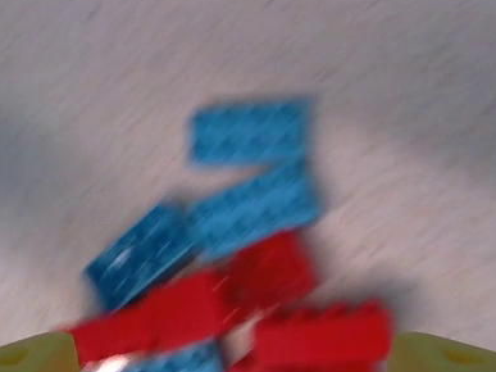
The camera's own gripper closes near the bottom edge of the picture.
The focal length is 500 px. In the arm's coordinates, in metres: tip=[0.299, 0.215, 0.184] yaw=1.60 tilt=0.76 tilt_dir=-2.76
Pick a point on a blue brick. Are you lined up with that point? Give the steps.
Blue brick: pixel (278, 200)
Where the gripper would land, going straight down: (331, 319)
Gap right in the image: about -0.024 m
Gap up in the image: about 0.058 m
Image right, in the arm's axes = (cos(yaw), sin(yaw)) = (cos(1.60), sin(1.60)) = (-0.029, 1.000)
Image up, in the arm's axes = (-sin(yaw), cos(yaw)) = (-1.000, -0.029)
Move = gap right * image right + gap up * image up = -0.024 * (-0.029, 1.000) + 0.058 * (-1.000, -0.029) = (-0.057, -0.026) m
Goal = tip + move = (0.299, 0.215) + (-0.057, -0.026) = (0.242, 0.189) m
Length of the move = sqrt((-0.057)^2 + (-0.026)^2) = 0.063 m
Lined up (within 0.02 m)? 0.063 >= 0.02, so no
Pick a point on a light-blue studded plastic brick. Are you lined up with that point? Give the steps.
Light-blue studded plastic brick: pixel (155, 248)
Where the gripper would land, going straight down: (331, 319)
Gap right in the image: about -0.092 m
Gap up in the image: about 0.036 m
Image right, in the arm's axes = (cos(yaw), sin(yaw)) = (cos(1.60), sin(1.60)) = (-0.029, 1.000)
Image up, in the arm's axes = (-sin(yaw), cos(yaw)) = (-1.000, -0.029)
Move = gap right * image right + gap up * image up = -0.092 * (-0.029, 1.000) + 0.036 * (-1.000, -0.029) = (-0.033, -0.093) m
Goal = tip + move = (0.299, 0.215) + (-0.033, -0.093) = (0.266, 0.122) m
Length of the move = sqrt((-0.033)^2 + (-0.093)^2) = 0.099 m
Lined up (within 0.02 m)? 0.099 >= 0.02, so no
